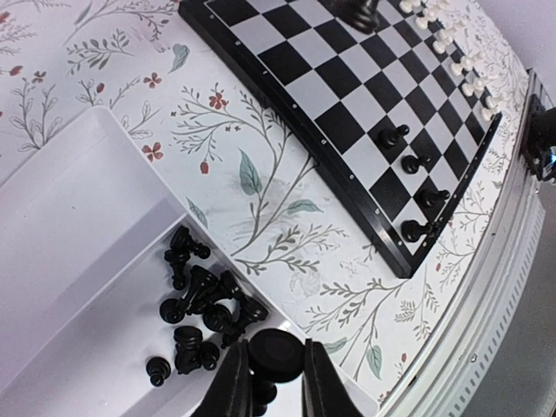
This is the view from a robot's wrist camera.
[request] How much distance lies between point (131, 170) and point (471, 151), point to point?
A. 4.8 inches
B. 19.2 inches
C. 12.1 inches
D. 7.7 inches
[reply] C
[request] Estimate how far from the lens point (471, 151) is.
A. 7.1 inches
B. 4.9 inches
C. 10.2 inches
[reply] C
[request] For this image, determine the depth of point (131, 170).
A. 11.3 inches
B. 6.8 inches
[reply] B
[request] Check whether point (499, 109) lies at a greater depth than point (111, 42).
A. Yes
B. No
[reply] A
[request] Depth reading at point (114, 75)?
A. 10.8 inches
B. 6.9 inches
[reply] B
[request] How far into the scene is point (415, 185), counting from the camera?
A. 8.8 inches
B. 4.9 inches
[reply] A
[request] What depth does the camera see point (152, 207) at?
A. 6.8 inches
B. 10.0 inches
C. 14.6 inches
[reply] A
